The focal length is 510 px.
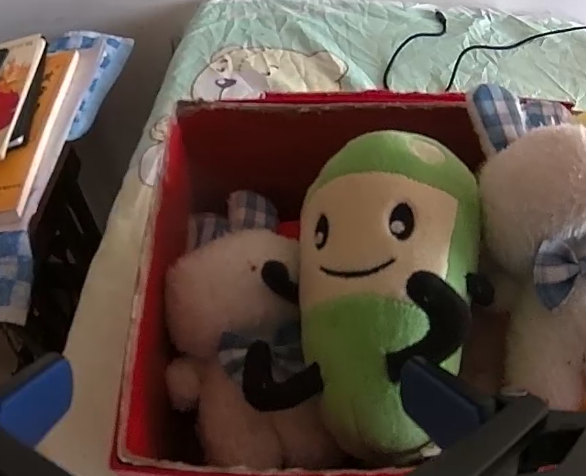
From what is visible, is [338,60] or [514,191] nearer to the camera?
[514,191]

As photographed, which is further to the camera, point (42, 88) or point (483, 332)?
point (42, 88)

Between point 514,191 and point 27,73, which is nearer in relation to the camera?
point 514,191

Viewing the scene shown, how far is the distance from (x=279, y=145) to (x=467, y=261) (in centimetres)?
13.6

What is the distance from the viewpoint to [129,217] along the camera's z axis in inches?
15.24

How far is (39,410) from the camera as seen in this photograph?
10.8 cm

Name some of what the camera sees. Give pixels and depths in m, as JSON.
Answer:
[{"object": "small white plush", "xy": [225, 281], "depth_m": 0.211}, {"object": "red cardboard box", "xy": [150, 261], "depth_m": 0.202}, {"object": "green plush toy", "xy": [387, 274], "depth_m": 0.176}]

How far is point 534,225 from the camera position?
173mm

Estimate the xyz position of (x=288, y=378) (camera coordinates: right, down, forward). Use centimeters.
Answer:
(-0.1, 5.4, 19.3)

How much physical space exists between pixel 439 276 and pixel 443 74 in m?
0.389

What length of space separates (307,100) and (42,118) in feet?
1.035

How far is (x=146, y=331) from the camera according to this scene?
190mm

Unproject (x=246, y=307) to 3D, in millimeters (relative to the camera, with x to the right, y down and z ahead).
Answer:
(-19, 28, 208)

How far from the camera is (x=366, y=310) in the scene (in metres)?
0.175

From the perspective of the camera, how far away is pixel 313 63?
19.81 inches

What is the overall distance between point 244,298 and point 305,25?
1.435 feet

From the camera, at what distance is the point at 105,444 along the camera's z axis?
0.274m

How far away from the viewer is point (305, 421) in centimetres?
19.8
